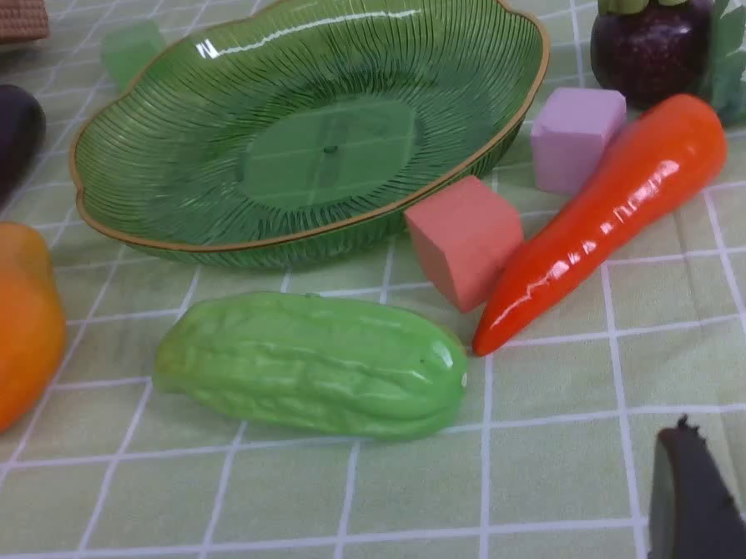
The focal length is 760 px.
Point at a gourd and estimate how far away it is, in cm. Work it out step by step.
Location: (310, 366)
Edge pixels: (304, 429), (320, 295)
Span in pixels = √((320 − 304)² + (429 − 295)²) = 135 px
Physical span ≈ 4.7 cm
Depth = focal length × physical span ÷ span in pixels = 760 × 4.7 ÷ 135 = 26.5 cm
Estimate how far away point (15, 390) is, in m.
0.292
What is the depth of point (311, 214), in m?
0.380
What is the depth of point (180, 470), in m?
0.282
